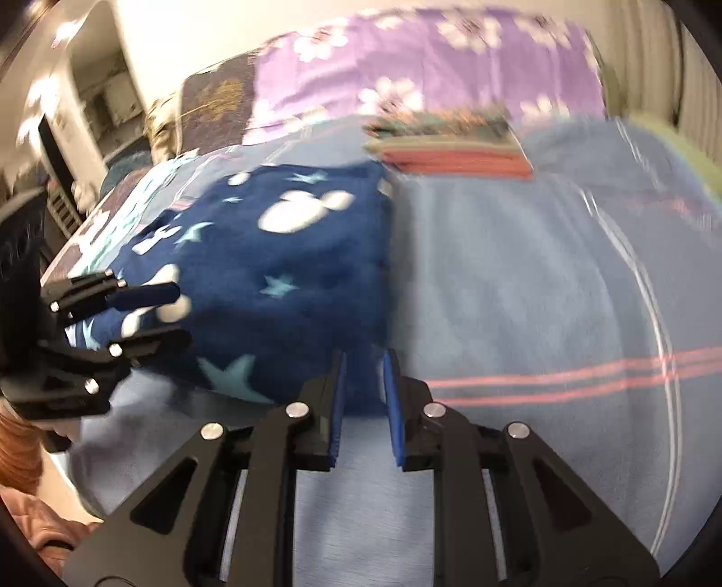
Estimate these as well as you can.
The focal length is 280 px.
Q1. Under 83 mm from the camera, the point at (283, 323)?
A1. Nope.

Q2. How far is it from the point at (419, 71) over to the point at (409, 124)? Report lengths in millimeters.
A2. 694 mm.

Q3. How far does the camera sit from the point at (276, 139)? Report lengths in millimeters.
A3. 795 mm.

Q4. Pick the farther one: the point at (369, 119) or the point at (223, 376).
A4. The point at (369, 119).

